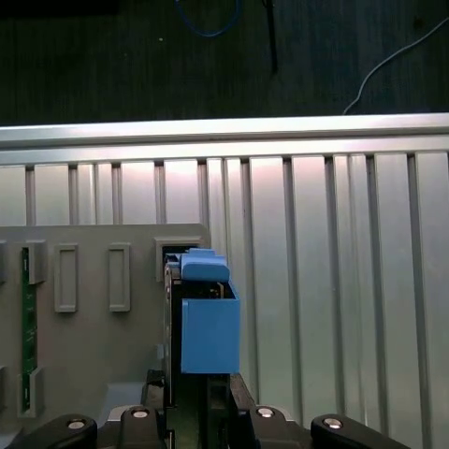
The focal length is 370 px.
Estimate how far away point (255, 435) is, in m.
0.096
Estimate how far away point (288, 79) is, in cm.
118.3
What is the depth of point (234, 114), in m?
1.172
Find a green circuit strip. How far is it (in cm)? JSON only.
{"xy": [29, 295], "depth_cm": 31.7}
